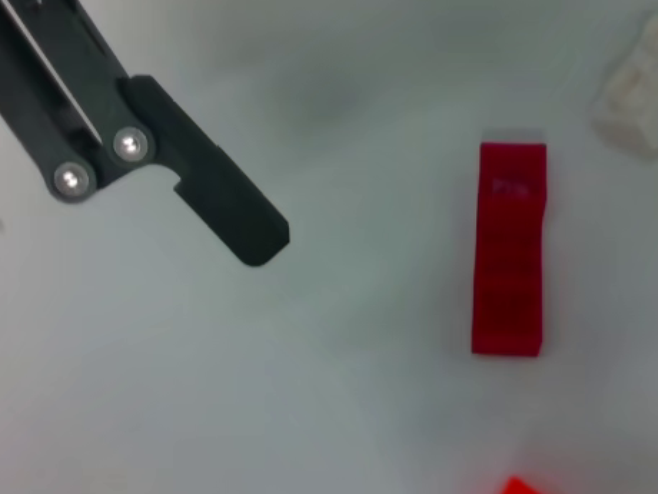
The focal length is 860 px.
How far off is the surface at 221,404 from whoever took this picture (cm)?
Approximately 20.8 centimeters.
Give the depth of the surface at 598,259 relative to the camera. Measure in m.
Approximately 0.205 meters.
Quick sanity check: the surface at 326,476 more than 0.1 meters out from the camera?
Yes.
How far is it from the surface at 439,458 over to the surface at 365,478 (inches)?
Approximately 0.7 inches.
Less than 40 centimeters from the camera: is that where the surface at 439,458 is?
Yes.
